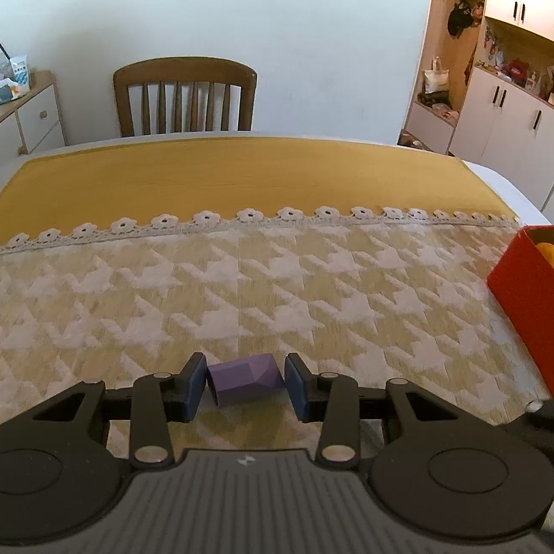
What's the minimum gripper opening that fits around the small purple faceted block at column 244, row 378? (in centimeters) 1.9
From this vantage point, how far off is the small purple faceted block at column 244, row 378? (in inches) 5.3
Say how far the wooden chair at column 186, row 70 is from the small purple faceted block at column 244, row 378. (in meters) 0.918
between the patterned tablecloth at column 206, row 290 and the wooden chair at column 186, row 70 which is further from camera wooden chair
